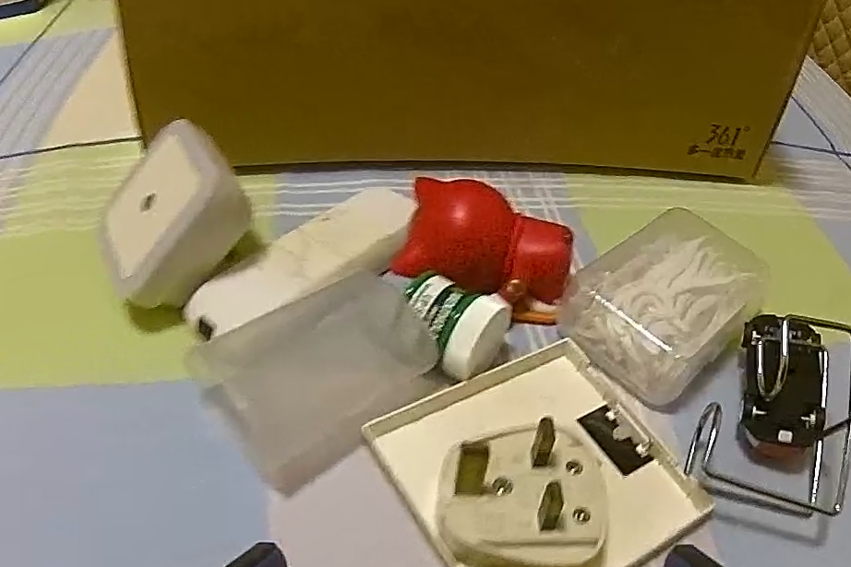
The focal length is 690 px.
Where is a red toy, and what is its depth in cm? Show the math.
Location: (466, 232)
Opposite edges: (412, 220), (571, 262)
Span in pixels = √((571 - 412)² + (262 - 220)²) = 164 px
Physical span ≈ 6.2 cm
Depth = focal length · physical span / span in pixels = 690 · 6.2 / 164 = 26.1 cm
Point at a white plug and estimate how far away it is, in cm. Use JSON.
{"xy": [179, 211], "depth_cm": 22.7}
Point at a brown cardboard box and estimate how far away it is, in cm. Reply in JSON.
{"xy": [343, 3], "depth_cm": 25.2}
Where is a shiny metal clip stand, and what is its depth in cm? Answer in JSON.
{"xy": [707, 428], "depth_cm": 25.2}
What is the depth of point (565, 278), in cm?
26.3
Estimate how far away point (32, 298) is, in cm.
25.0
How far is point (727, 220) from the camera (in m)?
0.34
